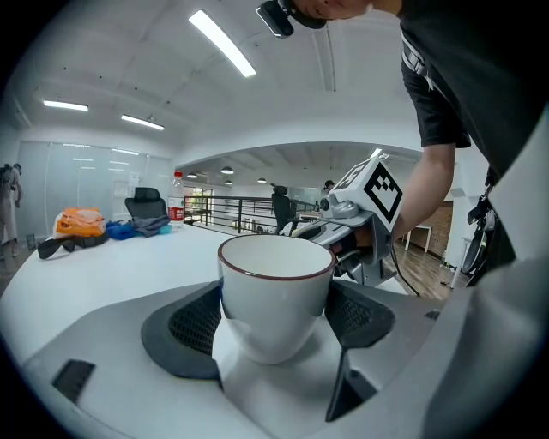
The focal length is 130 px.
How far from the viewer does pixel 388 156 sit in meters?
3.00

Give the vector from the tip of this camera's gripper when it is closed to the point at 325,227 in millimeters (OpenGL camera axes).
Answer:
(57, 41, -56)

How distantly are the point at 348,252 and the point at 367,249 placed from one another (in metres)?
0.04

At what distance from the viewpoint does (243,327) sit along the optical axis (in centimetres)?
6.2

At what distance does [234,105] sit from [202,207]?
11.476 feet

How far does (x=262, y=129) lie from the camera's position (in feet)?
8.46

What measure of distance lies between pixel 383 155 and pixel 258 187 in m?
4.43

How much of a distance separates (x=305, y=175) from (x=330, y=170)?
2.997ft

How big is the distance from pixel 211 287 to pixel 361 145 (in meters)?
2.90

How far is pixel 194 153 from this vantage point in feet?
11.38

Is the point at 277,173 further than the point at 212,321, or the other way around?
the point at 277,173

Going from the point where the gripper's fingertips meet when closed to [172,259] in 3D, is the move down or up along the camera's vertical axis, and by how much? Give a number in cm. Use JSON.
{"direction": "down", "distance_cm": 3.5}

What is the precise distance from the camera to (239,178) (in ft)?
16.86

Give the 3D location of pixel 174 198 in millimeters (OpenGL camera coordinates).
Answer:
(-385, 76, -412)

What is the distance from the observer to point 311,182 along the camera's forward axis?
452.4 centimetres

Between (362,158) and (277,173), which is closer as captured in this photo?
(362,158)

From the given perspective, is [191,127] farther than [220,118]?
Yes

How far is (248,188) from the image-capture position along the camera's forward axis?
512.8cm

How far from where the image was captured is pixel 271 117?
2465mm

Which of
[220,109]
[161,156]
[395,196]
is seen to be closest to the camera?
[395,196]

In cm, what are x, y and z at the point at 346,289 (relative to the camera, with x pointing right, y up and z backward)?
(3.9, -3.9, -6.1)

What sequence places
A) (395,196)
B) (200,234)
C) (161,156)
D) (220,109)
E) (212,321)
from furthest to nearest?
(161,156) > (220,109) > (200,234) > (395,196) > (212,321)

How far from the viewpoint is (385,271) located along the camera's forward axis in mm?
146

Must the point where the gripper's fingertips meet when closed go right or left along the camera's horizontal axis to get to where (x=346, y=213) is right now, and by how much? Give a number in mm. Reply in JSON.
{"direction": "right", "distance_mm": 78}

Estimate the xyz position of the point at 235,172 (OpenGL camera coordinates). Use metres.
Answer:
(-1.714, 1.912, -5.097)

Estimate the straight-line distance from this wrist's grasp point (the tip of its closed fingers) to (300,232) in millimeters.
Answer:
94

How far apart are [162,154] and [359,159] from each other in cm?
682.7
